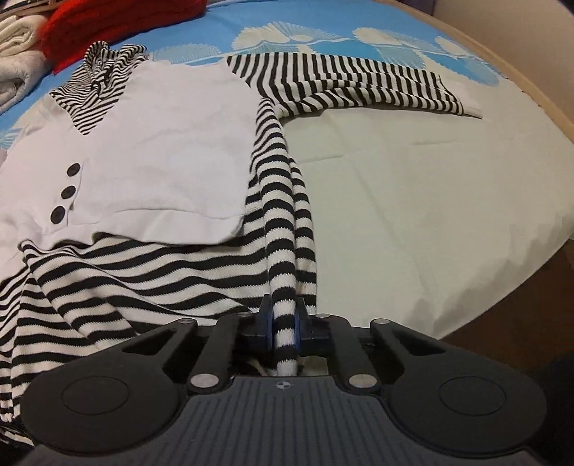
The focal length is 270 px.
- The spot at [261, 98] is how far from the camera?
1) 79.9 centimetres
2) 27.8 centimetres
3) 56.2 centimetres
4) 39.5 centimetres
- 2)
- What is the Euclidean distance between the spot at [328, 48] and the striped collar @ [96, 72]?
1) 48.6 centimetres
2) 74.5 centimetres
- 1)
- What's the camera's distance to the bedcover @ [323, 21]?
1) 34.8 centimetres
2) 83.3 centimetres
3) 22.5 centimetres
4) 53.9 centimetres
- 4)
- Would you say the striped garment @ [157, 151] or the striped collar @ [96, 72] is farther from the camera?
1) the striped garment
2) the striped collar
- 2)
- Tell me the distance from the viewpoint to the spot at [414, 203].
1) 41.7 centimetres
2) 23.2 centimetres
3) 75.1 centimetres
4) 135.1 centimetres
- 2)
